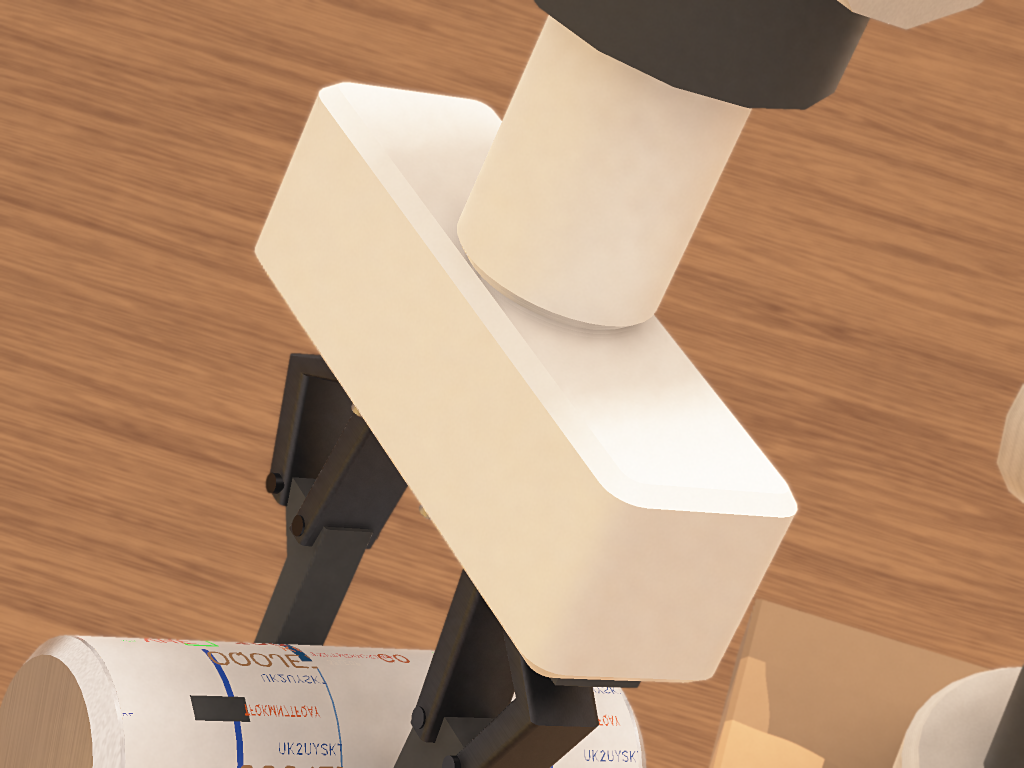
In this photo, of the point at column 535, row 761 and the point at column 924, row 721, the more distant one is the point at column 924, row 721.
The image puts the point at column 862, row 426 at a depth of 2.300 m.
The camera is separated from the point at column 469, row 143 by 0.775 m.
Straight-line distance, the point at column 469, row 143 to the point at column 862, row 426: 1.543 m.
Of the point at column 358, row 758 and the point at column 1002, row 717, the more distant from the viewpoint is the point at column 1002, row 717.
